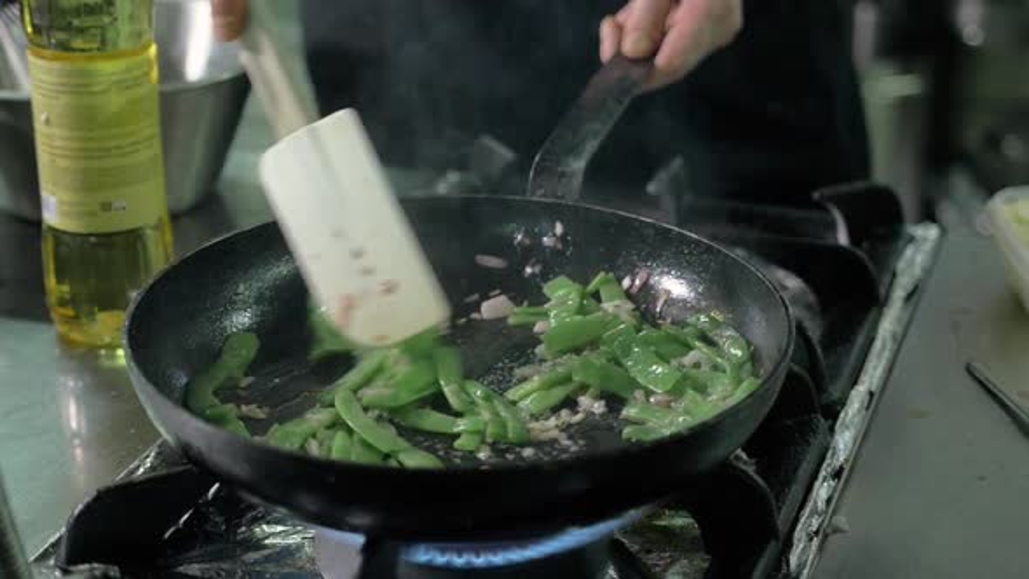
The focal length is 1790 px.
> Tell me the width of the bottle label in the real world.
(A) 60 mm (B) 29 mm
A
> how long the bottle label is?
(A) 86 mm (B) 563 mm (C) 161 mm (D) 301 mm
A
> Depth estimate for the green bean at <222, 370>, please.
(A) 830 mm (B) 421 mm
A
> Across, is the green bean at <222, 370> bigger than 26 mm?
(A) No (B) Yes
A
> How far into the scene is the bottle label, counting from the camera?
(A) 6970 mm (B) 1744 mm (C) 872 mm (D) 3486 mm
C
